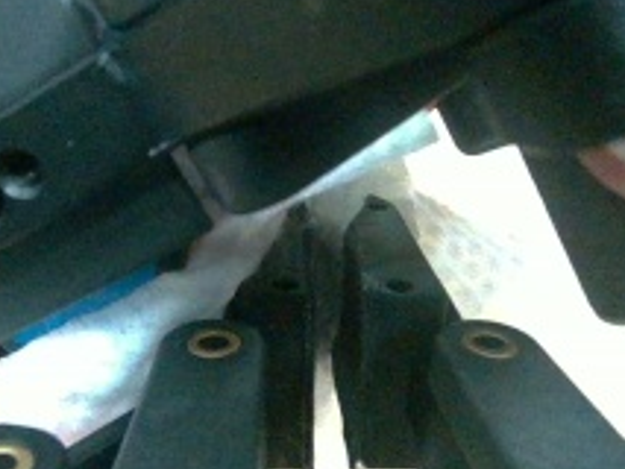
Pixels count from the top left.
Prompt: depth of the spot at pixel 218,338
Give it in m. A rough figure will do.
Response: 0.08 m

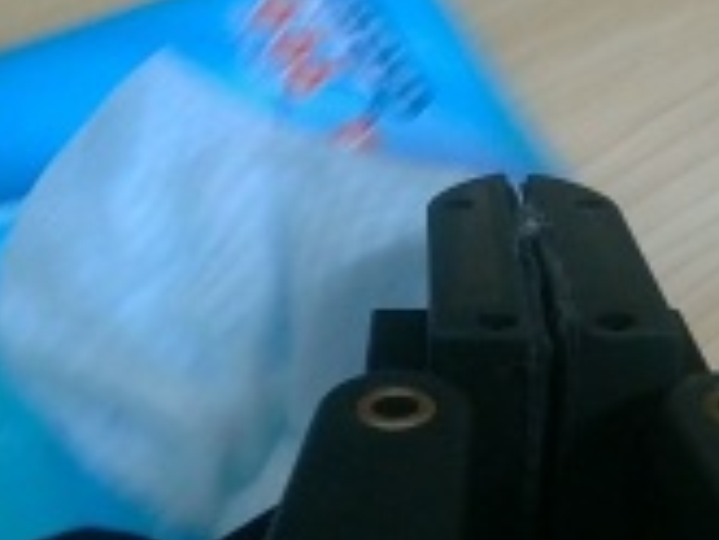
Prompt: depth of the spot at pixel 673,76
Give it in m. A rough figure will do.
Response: 0.23 m

